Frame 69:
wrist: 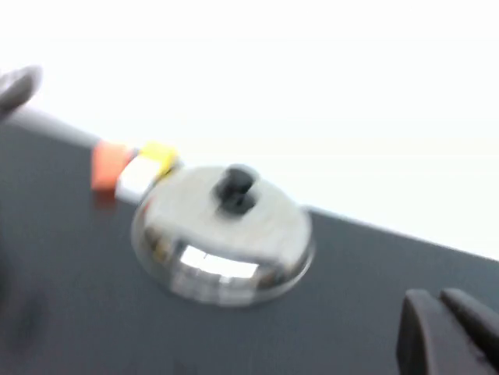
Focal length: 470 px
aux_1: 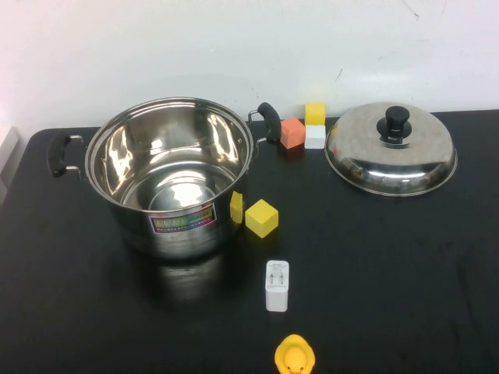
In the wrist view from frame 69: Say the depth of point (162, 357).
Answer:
Approximately 15.8 in.
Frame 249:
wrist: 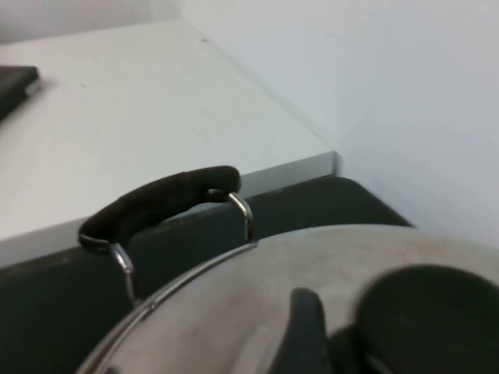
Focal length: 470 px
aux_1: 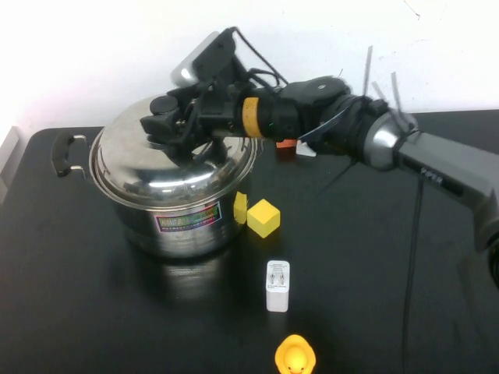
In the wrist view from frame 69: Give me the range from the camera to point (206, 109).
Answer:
Approximately 25.4 in.
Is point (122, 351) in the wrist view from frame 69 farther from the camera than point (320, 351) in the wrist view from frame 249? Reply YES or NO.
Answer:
YES.
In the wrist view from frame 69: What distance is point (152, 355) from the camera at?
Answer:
Approximately 15.7 in.
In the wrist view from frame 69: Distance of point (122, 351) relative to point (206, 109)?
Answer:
Approximately 14.0 in.
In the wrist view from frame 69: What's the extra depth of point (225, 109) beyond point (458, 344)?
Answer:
Approximately 21.6 in.
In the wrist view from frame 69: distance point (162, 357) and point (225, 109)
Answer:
Approximately 13.8 in.
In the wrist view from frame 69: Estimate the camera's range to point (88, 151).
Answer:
Approximately 23.7 in.
